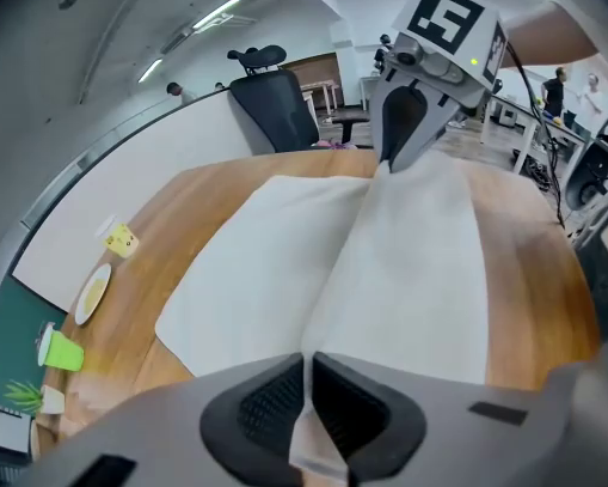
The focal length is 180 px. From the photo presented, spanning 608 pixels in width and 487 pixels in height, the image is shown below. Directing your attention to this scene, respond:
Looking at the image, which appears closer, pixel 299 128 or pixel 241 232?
pixel 241 232

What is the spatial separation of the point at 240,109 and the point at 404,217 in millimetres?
1030

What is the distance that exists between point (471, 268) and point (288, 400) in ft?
0.635

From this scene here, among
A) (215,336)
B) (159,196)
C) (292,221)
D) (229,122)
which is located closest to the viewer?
(215,336)

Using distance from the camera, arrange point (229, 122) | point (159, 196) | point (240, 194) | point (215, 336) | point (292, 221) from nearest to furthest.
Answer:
1. point (215, 336)
2. point (292, 221)
3. point (240, 194)
4. point (159, 196)
5. point (229, 122)

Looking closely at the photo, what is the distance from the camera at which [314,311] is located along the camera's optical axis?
145mm

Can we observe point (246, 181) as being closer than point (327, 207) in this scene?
No

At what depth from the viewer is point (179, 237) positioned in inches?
11.15

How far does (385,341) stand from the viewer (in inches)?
4.82

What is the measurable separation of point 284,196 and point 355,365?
0.246m

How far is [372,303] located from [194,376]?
0.178 meters

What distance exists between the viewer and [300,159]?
1.210 ft

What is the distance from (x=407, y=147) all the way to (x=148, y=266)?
0.412 metres

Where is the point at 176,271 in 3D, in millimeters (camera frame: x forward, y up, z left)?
(227, -36, 185)

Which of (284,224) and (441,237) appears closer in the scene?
(441,237)

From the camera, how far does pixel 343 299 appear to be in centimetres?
14.6

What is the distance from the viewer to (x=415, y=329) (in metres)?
0.116

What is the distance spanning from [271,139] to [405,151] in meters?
0.917

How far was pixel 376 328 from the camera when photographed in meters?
0.129

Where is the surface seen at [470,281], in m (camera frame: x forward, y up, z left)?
(0.132, -0.032, -0.159)

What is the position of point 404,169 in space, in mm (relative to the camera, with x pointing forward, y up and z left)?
(180, 84, -110)

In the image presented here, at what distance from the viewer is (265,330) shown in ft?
0.473

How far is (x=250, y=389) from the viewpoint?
0.057 meters
